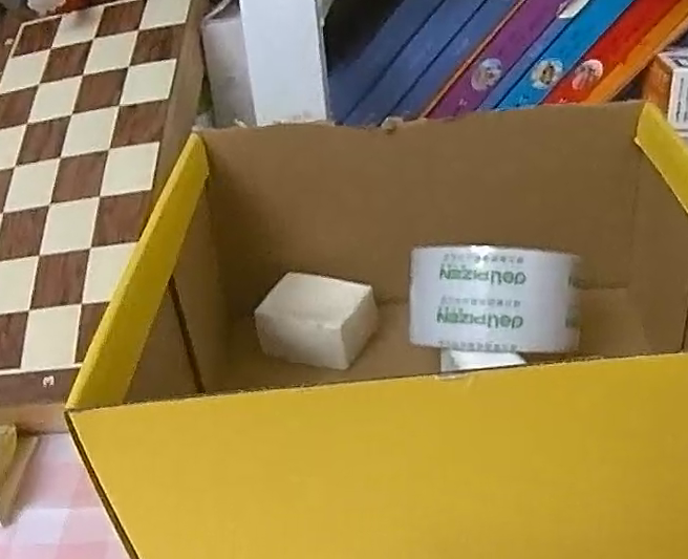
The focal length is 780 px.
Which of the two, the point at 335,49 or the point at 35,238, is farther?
the point at 335,49

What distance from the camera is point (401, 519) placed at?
0.789 ft

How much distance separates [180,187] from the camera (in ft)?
1.160

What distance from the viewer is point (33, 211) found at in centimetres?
40.7

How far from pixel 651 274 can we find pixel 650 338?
36mm

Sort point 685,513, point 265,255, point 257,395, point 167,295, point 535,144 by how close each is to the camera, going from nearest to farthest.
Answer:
point 257,395
point 685,513
point 167,295
point 535,144
point 265,255

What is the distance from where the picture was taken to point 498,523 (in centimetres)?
24.1

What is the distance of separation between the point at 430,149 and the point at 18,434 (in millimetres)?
262

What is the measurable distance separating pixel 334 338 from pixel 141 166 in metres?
0.139

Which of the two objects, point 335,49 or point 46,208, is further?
point 335,49

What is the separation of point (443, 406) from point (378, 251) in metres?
0.220

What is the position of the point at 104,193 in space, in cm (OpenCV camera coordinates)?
(-12.8, -4.8, 40.4)

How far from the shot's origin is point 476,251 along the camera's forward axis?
33.5 centimetres

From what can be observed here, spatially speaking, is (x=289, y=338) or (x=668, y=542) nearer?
(x=668, y=542)

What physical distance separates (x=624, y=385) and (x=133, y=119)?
317 millimetres

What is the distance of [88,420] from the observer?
8.75 inches

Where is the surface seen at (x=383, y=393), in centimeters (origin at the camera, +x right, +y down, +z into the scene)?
(1.1, 3.1, 21.4)

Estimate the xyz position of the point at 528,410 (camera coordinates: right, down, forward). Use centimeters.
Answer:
(5.2, 3.7, 21.6)

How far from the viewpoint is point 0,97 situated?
1.496 ft

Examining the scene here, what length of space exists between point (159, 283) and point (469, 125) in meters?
0.179

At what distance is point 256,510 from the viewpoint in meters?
0.241

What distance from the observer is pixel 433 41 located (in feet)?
1.611

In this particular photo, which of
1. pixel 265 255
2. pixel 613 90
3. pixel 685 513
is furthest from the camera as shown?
pixel 613 90
